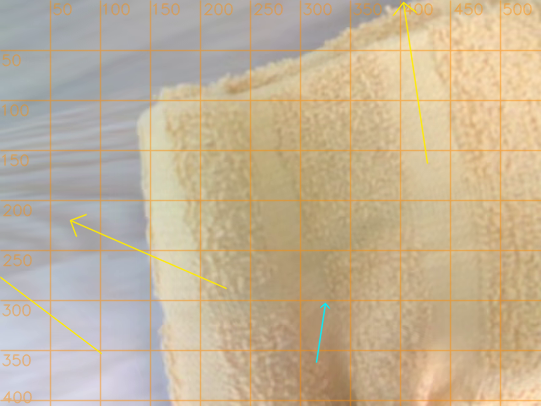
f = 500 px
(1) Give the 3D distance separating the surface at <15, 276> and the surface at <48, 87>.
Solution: 68 mm
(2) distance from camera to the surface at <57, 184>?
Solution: 182 mm
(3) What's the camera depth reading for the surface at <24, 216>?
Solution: 181 mm
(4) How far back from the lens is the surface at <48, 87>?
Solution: 184 mm
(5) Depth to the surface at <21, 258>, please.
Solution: 180 mm
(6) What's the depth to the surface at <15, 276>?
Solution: 179 mm
